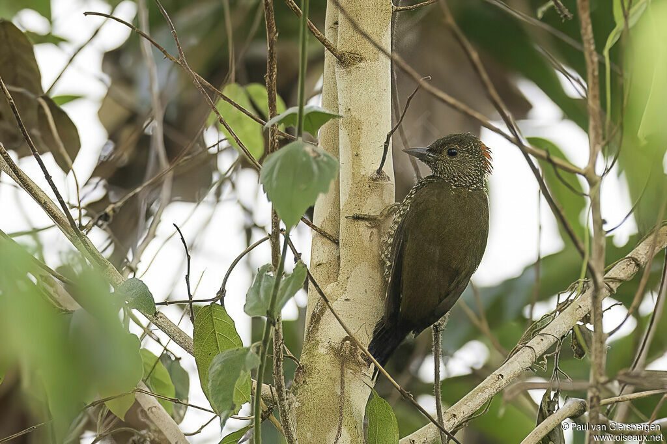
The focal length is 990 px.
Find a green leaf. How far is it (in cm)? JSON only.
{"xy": [215, 343], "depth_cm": 60.5}
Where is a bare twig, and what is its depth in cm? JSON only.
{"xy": [436, 372], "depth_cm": 64.1}
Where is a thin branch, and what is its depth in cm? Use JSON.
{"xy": [184, 66], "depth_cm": 62.0}
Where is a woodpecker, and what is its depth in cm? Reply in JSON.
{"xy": [434, 239], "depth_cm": 77.3}
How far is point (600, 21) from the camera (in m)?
1.129
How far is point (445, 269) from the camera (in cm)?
76.1
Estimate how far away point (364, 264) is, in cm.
67.1
